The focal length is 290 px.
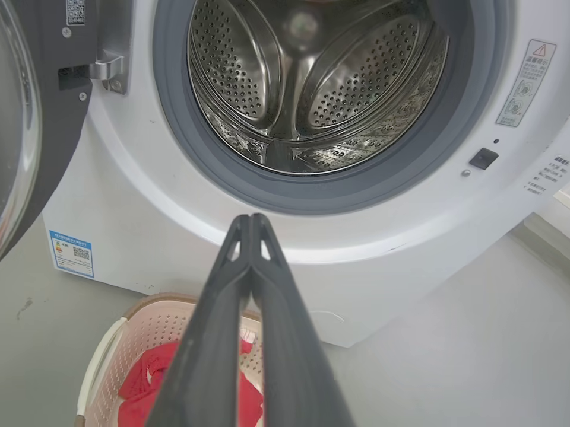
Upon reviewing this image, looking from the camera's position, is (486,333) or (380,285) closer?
(380,285)

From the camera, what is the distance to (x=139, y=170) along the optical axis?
14.65 inches

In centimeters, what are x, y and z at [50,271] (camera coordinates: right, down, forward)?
(-45.1, 11.4, 51.9)

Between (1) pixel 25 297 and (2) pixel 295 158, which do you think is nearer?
(1) pixel 25 297

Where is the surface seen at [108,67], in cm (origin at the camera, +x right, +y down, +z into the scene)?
(-17.3, -14.4, 26.6)

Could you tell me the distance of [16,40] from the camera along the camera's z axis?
0.12m

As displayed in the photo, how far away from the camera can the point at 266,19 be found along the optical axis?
1.904ft

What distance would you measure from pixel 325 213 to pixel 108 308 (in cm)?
43.9

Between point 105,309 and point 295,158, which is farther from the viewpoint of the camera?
point 295,158

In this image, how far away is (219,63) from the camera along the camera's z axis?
0.65 m

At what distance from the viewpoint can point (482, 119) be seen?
322 mm

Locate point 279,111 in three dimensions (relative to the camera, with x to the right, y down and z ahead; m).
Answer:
(-0.015, -0.253, 0.722)

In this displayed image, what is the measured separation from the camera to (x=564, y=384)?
88.4cm

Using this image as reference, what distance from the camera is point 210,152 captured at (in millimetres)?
359

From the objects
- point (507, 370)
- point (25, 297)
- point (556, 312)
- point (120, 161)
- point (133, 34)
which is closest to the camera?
point (133, 34)

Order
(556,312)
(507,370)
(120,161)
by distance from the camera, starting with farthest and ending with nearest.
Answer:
(556,312)
(507,370)
(120,161)

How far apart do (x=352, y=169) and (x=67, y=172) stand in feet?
1.28

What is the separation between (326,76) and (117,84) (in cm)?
49.8

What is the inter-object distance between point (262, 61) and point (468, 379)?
91.0cm

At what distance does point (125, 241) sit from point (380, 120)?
1.956 ft

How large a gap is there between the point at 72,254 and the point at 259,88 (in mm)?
525

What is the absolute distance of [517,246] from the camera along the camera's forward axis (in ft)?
4.57

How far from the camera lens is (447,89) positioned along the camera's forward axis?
332 mm
